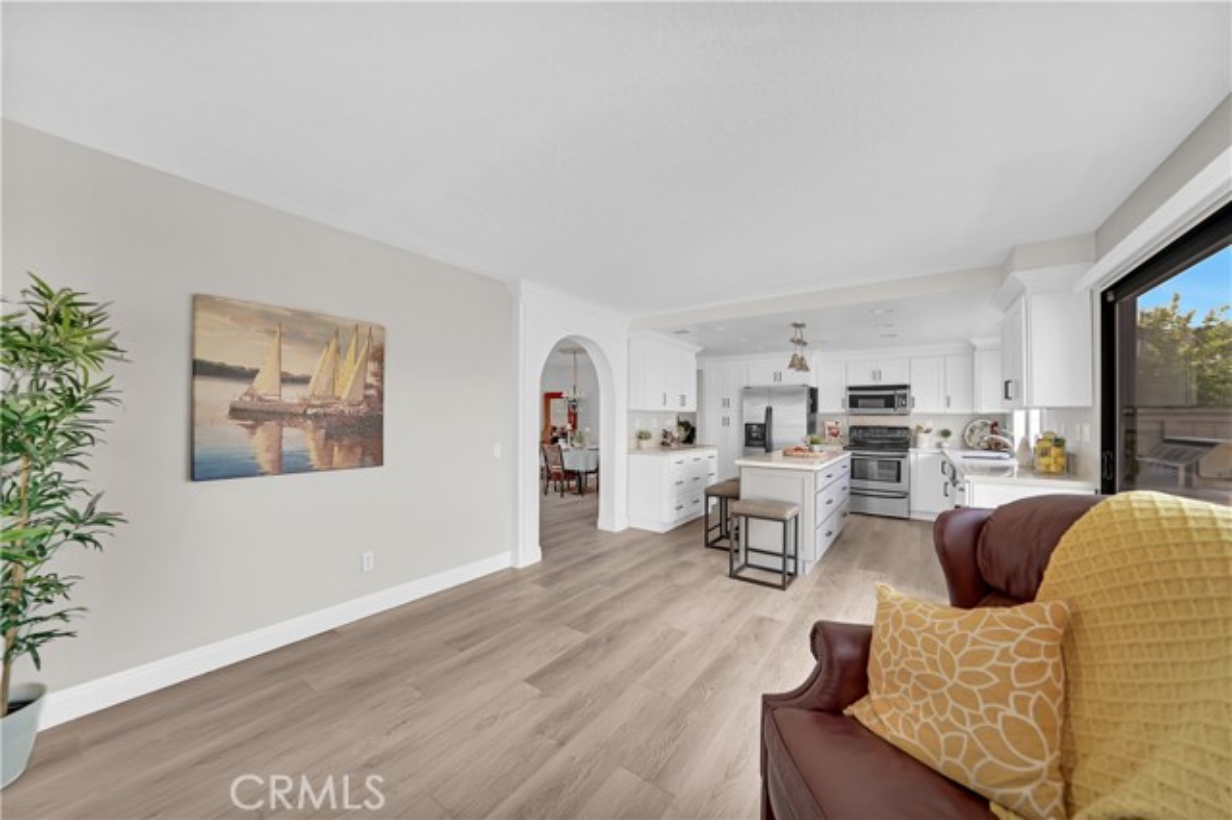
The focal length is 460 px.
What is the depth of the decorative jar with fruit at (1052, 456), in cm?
341.8
